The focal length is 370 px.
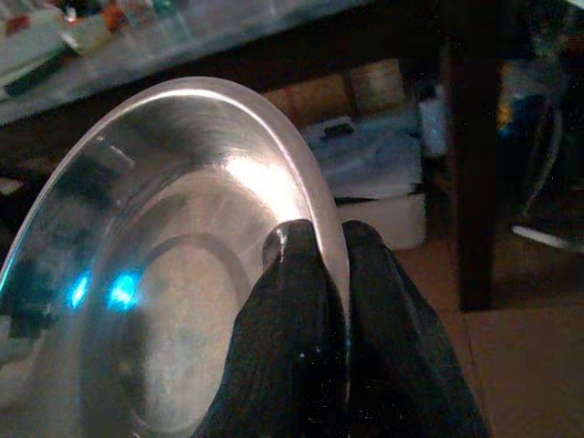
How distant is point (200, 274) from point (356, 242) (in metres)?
0.080

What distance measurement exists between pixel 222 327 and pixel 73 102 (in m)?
0.538

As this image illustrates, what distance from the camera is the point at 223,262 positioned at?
13.5cm

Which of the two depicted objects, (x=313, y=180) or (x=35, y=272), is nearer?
(x=313, y=180)

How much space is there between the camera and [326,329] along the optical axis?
0.200 feet

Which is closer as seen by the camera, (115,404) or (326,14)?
(115,404)

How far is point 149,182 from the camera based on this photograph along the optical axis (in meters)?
0.161

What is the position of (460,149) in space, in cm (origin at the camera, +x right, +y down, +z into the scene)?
(24.5, -9.6, 53.3)

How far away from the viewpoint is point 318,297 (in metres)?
0.065

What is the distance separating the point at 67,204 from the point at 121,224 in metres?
0.023

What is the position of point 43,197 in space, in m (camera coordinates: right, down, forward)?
(-0.103, -0.007, 0.152)

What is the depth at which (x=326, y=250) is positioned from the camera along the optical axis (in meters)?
0.076

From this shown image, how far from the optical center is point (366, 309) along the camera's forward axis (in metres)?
0.064

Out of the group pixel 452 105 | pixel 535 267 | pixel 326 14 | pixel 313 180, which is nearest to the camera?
pixel 313 180

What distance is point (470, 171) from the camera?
0.559 metres

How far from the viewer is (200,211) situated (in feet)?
0.490

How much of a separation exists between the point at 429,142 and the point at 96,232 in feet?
3.079

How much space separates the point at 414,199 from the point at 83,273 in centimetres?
82.0

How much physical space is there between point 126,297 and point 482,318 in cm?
85.3

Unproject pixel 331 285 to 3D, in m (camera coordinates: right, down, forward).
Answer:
(0.008, 0.014, 0.072)

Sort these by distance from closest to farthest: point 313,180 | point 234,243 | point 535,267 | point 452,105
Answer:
point 313,180, point 234,243, point 452,105, point 535,267

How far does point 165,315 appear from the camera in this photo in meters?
0.145
